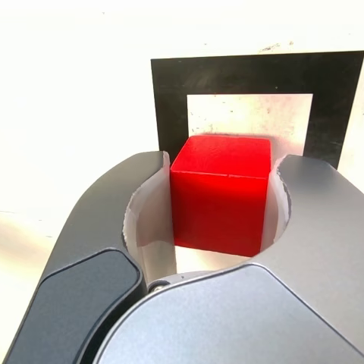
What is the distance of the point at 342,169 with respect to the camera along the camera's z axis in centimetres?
15.8

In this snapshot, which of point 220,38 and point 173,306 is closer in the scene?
point 173,306

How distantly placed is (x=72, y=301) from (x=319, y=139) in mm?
138

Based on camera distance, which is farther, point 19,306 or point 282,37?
point 19,306

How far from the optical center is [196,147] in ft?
0.463

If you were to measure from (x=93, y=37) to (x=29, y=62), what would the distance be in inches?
1.72

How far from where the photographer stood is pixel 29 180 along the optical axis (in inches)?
8.23

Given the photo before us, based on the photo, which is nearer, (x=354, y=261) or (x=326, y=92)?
(x=354, y=261)

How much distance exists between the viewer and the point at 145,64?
151 millimetres

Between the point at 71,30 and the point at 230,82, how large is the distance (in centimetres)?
8.6

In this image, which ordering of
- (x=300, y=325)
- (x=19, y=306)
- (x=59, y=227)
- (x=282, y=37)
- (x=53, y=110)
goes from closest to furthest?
(x=300, y=325), (x=282, y=37), (x=53, y=110), (x=59, y=227), (x=19, y=306)

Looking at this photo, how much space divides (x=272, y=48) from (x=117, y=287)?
0.124 m

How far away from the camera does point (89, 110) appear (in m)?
0.171

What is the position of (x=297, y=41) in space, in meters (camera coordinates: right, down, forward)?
(0.051, -0.063, 0.133)

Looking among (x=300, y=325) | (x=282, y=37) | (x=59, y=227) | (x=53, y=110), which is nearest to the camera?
(x=300, y=325)

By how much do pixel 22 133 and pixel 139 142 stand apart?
0.081 metres

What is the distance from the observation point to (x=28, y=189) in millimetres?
214

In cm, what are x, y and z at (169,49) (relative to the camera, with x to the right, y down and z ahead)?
(-0.6, -6.5, 14.5)

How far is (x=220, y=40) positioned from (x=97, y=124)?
8.4cm

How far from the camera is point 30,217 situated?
22.8 centimetres

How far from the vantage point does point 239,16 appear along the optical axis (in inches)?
5.22

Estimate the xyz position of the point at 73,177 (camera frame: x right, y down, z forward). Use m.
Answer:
(-0.074, -0.003, 0.198)

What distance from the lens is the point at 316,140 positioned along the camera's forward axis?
6.03 inches
